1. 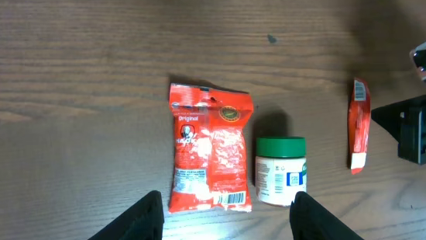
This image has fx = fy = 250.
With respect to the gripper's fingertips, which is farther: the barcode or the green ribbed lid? the barcode
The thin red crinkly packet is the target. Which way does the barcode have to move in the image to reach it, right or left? left
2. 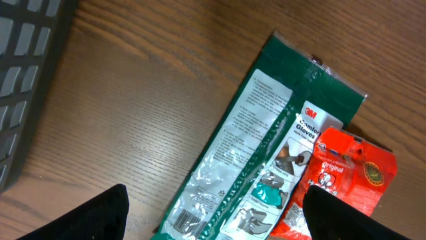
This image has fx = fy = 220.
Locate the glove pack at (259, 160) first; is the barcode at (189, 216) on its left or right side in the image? left
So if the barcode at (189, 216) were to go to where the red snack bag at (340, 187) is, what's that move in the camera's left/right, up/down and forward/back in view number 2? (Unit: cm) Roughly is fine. 18 cm to the right, 5 cm up, 3 cm back
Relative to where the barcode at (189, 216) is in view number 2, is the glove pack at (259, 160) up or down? up
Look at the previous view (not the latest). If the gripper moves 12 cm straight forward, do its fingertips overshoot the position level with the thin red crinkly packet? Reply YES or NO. NO
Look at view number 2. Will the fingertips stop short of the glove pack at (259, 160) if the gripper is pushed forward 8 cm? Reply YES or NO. YES
